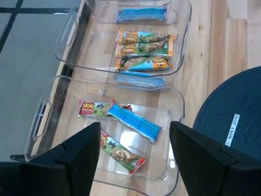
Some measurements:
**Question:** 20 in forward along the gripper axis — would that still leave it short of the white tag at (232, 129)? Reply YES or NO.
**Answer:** NO.

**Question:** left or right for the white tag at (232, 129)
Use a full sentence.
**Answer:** The lateral correction needed for the white tag at (232, 129) is to the right.

